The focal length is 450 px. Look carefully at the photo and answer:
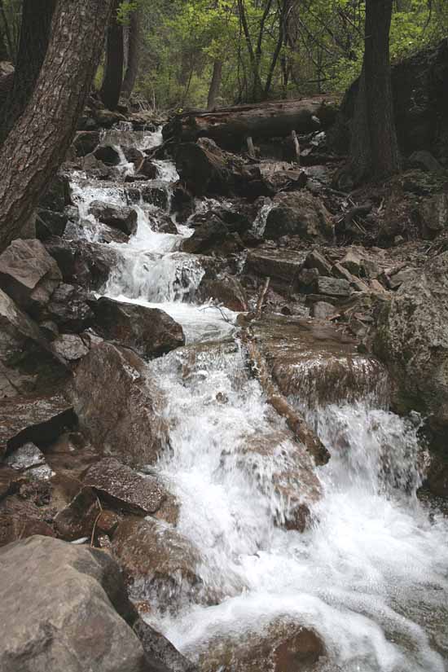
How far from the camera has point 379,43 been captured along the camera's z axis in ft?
36.2

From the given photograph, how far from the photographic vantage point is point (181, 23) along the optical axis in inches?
653

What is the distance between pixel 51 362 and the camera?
17.5 feet

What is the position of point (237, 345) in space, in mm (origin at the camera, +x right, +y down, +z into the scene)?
(182, 132, 6141)

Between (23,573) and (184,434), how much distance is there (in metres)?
2.76

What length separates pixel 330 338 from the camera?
6480 mm

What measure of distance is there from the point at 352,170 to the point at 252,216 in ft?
11.8

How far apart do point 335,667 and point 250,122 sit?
15319 mm

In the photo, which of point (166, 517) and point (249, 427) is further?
point (249, 427)

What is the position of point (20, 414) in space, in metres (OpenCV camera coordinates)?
(-2.01, 0.77, 4.50)

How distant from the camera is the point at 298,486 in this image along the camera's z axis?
173 inches

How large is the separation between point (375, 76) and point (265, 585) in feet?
39.2

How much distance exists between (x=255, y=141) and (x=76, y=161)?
6.03 meters

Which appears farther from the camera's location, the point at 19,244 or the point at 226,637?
the point at 19,244

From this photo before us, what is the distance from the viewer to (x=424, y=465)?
492 centimetres

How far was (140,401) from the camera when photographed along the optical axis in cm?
484

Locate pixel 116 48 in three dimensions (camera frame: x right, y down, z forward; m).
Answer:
(-3.56, -9.48, 14.98)

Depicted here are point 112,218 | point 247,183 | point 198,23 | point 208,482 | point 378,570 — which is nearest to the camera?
point 378,570

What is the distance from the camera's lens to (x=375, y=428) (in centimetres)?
518

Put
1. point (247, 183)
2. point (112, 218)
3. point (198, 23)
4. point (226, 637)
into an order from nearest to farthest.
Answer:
point (226, 637) → point (112, 218) → point (247, 183) → point (198, 23)

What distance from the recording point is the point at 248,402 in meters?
5.34

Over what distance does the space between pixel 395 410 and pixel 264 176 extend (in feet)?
30.8

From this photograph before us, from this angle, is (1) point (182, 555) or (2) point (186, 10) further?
(2) point (186, 10)
